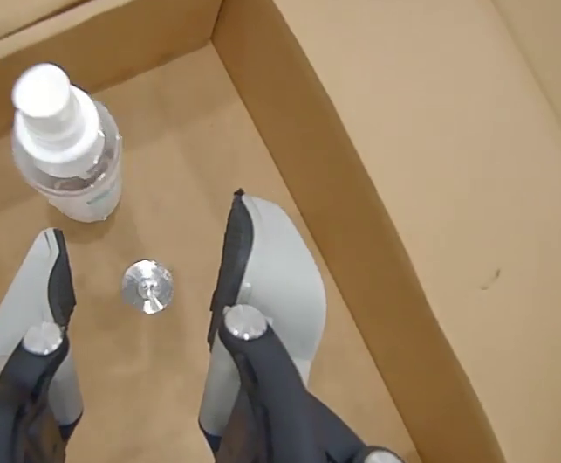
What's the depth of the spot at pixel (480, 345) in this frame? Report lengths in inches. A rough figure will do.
9 inches or so.

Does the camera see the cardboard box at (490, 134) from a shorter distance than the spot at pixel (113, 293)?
No.

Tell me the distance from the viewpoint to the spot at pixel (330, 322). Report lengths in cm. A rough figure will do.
It's 26 centimeters away.

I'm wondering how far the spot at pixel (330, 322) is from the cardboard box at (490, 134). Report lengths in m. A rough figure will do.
I'd say 0.14 meters.

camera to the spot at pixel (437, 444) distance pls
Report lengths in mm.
That's 251 millimeters.

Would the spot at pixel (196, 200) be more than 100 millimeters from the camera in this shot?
Yes.

